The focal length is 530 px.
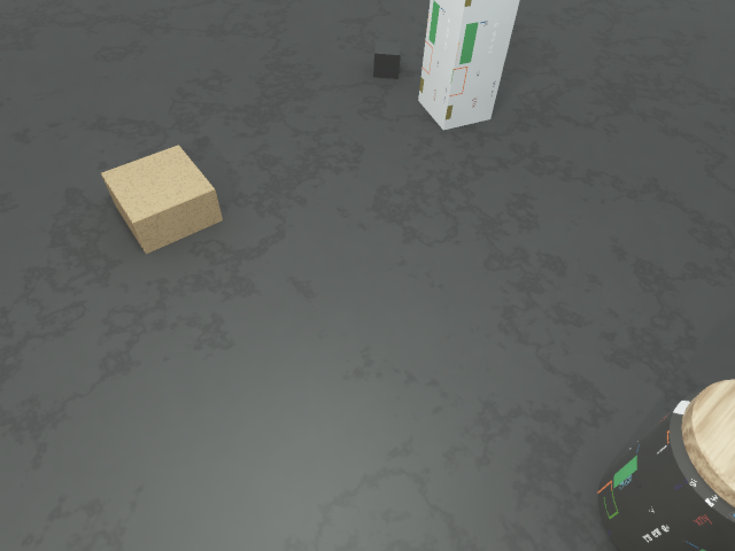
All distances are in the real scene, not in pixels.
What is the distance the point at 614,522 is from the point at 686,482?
88 mm

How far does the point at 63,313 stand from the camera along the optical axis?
458 millimetres

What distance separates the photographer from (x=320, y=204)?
0.556 metres

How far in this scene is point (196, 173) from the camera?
0.516m

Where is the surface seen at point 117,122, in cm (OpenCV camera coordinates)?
(-30.1, -18.5, 63.6)

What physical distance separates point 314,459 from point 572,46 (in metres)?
0.719

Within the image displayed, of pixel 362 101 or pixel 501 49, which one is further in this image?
pixel 362 101

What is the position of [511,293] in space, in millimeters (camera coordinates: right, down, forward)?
(133, 16, 489)

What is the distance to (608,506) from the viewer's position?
349mm

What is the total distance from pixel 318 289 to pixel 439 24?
0.333 meters

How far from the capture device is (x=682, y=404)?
0.974ft

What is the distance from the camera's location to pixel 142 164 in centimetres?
52.2

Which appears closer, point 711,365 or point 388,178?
point 711,365

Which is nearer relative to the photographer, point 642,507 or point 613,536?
point 642,507

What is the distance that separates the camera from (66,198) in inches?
21.65

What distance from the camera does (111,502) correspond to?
0.361 metres

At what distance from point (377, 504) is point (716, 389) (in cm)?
22.1
